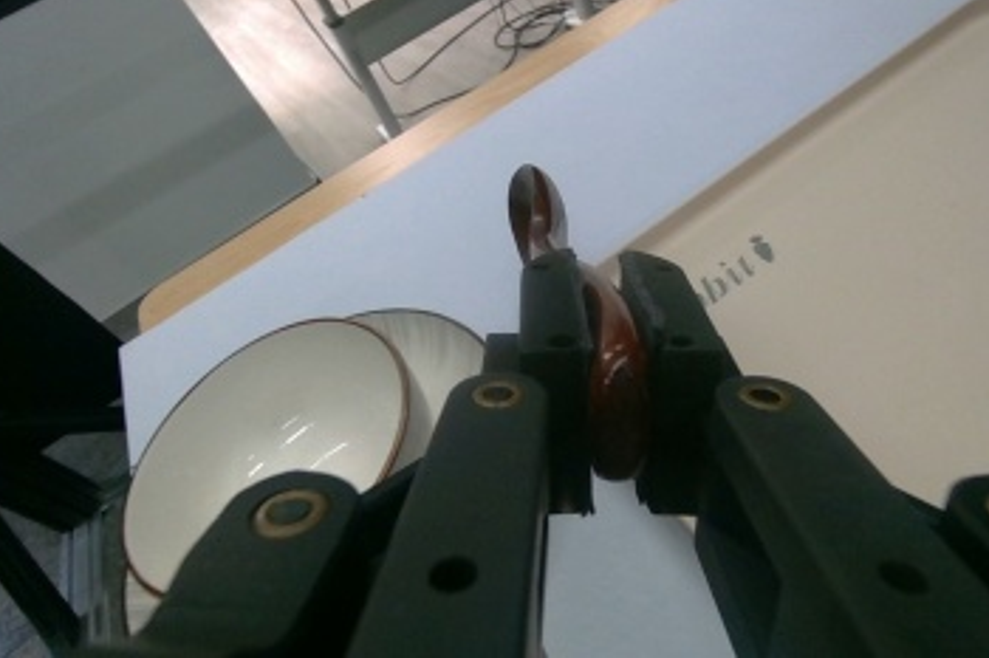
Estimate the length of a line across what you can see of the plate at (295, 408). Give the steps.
Real size: about 11.2 cm
Edge pixels: (124, 509), (401, 368)
Size in the image = sqrt((401 - 124)^2 + (509 - 368)^2) = 311 px
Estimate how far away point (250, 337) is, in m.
0.393
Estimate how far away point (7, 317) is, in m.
1.087
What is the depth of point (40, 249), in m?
1.552
